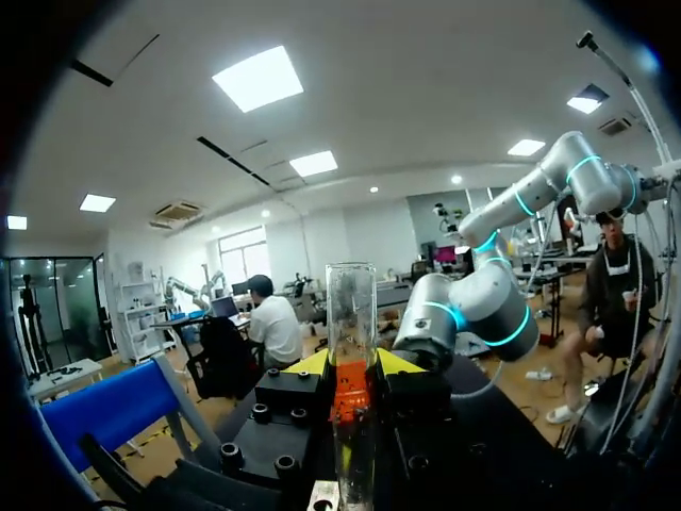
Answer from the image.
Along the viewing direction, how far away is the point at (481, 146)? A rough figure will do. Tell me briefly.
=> Its depth is about 2.9 metres.
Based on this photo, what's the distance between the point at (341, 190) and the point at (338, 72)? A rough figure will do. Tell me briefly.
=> They're about 2.8 metres apart.
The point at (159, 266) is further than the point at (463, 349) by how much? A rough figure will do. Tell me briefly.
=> 1.6 metres, approximately.
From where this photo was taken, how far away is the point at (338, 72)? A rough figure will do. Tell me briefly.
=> Close to 1.3 metres.
